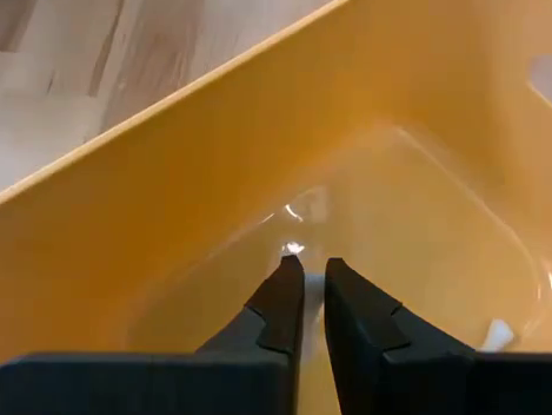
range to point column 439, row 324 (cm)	15.6
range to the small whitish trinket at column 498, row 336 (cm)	15.3
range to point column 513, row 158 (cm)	15.8
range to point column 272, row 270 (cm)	16.0
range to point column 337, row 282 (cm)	8.5
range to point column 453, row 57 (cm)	14.9
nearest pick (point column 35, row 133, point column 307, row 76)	point column 307, row 76
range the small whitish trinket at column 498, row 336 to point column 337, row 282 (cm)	10.9
